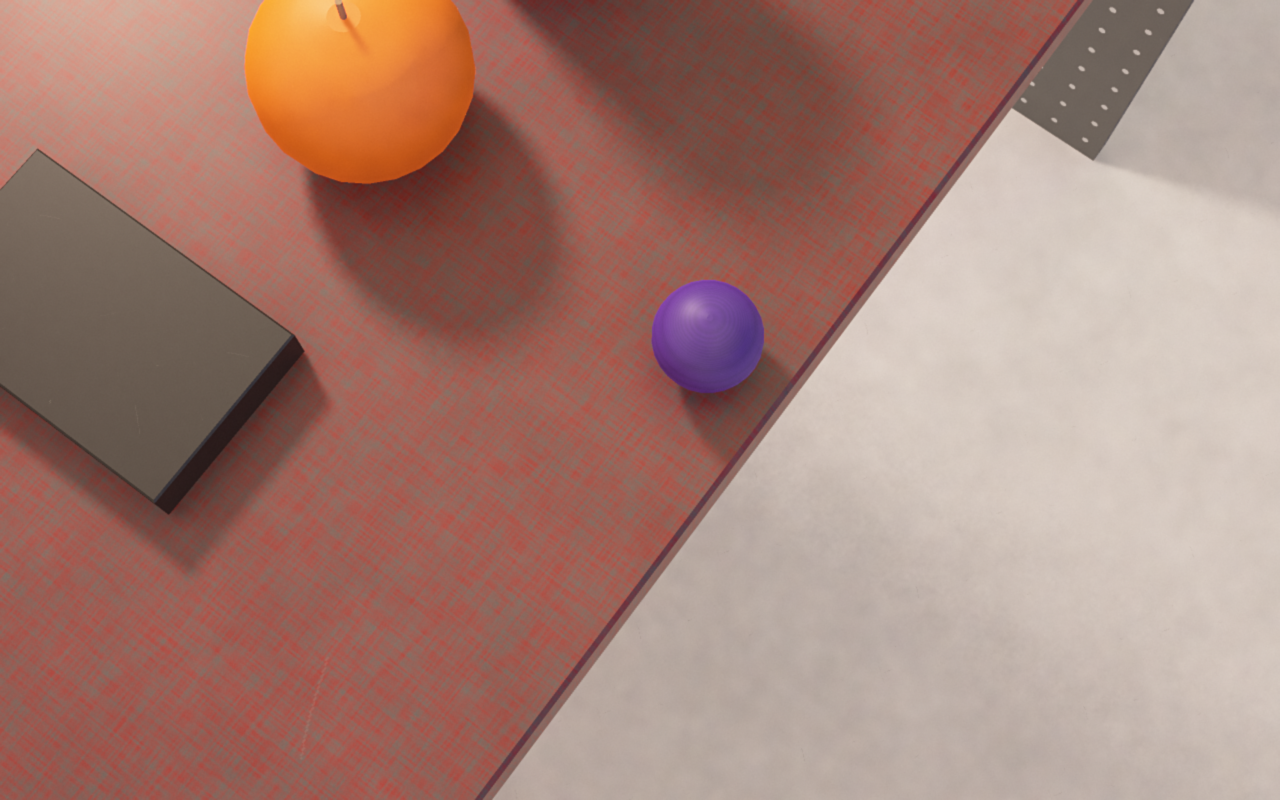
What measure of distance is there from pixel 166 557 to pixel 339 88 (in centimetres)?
17.5

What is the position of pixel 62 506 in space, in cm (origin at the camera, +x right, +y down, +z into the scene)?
(-20.5, 3.8, 59.9)

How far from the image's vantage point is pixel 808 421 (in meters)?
1.41

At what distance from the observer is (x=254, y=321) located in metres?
0.60

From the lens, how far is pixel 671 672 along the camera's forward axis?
4.422 ft

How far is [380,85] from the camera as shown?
1.872ft

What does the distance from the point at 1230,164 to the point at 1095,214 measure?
5.11 inches

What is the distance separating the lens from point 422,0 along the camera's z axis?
1.908 feet

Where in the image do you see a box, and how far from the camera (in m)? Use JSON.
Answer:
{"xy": [125, 335], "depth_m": 0.596}

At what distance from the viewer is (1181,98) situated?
4.886ft

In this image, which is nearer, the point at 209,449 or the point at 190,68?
the point at 209,449

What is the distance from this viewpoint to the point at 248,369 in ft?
1.95

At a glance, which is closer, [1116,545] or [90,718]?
[90,718]

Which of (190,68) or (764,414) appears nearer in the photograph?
(764,414)

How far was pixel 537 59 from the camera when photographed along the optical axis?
0.65 metres

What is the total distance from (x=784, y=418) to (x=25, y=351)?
0.88 m

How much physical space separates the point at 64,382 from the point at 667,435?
21.3 cm

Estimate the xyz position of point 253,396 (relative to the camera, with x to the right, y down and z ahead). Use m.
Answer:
(-0.137, -0.001, 0.599)
